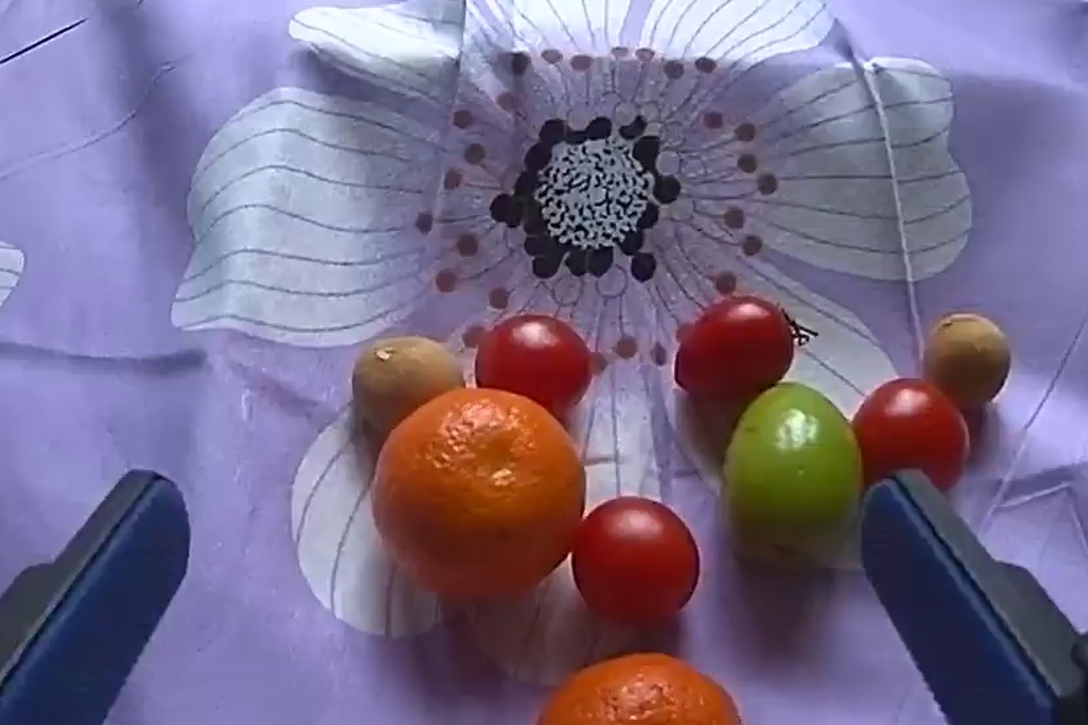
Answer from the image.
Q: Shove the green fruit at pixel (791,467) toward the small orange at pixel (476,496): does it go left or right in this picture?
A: Left
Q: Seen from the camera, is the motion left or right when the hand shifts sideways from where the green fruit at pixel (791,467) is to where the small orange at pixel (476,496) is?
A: Left
